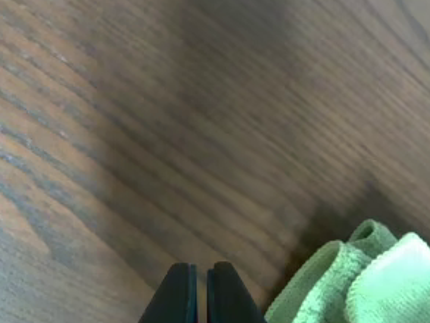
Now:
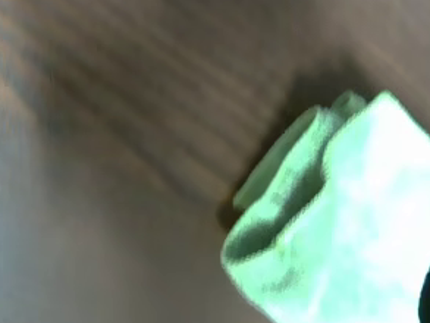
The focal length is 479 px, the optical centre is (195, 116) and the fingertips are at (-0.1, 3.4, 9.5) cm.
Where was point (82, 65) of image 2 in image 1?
[98, 195]
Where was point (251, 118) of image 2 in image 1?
[271, 244]
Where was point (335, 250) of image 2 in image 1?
out of view
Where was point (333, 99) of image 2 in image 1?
[355, 226]
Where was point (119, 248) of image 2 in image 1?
out of view
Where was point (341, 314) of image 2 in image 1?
out of view
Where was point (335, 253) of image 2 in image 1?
out of view
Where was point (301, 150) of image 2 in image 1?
[323, 289]
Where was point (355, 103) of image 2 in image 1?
[380, 235]
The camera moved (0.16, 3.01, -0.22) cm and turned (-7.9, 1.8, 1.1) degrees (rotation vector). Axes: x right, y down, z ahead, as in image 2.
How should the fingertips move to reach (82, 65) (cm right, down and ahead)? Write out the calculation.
In image 1: (98, 195)
Lens distortion: small
Corrected for the turn = (98, 195) rotated by (7.9, -1.8, -1.1) degrees = (85, 131)
Parallax in y = 131 - 65 = 66 px
Pixels from centre = 131 - 116 = 15 px
Depth = (focal length × move down - pixels from centre × move ahead) / parallax = (479 × 3.01 - 15 × (-0.22)) / 66 = (1441.79 - (-3.3)) / 66 = 1445.09 / 66 = 21.9 cm
Right of the camera = (x - centre x) × depth / focal length = (82 - 195) × 21.9 / 479 = -5.2 cm
Down from the camera = (y - centre y) × depth / focal length = (65 - 116) × 21.9 / 479 = -2.3 cm
From the fingertips = (right, down, depth) - fingertips = (-5.2, -2.3, 21.9) - (-0.1, 3.4, 9.5) = (-5.1, -5.7, 12.4) cm
If I closed now, would that point be between the fingertips? no
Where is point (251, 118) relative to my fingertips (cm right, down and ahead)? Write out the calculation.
In image 1: (271, 244)
Lens distortion: small
Corrected for the turn = (271, 244) rotated by (7.9, -1.8, -1.1) degrees = (256, 174)
Parallax in y = 174 - 118 = 56 px
Pixels from centre = 174 - 116 = 58 px
Depth = (focal length × move down - pixels from centre × move ahead) / parallax = (479 × 3.01 - 58 × (-0.22)) / 56 = (1441.79 - (-12.76)) / 56 = 1454.55 / 56 = 26.0 cm
Right of the camera = (x - centre x) × depth / focal length = (251 - 195) × 26.0 / 479 = 3.0 cm
Down from the camera = (y - centre y) × depth / focal length = (118 - 116) × 26.0 / 479 = 0.1 cm
From the fingertips = (right, down, depth) - fingertips = (3.0, 0.1, 26.0) - (-0.1, 3.4, 9.5) = (3.1, -3.3, 16.5) cm
If I closed now, would that point be between the fingertips? no
